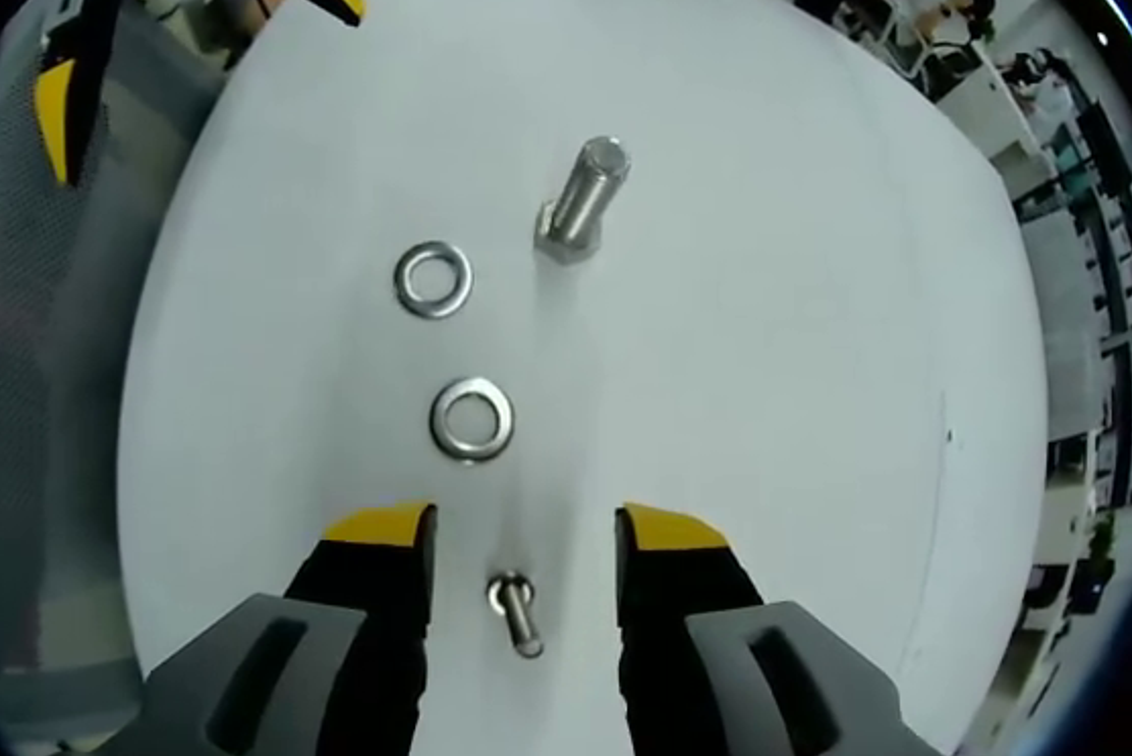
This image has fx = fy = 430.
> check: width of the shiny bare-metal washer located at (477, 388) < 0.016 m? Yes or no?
no
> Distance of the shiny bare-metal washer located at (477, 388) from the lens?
It's 0.182 m away.
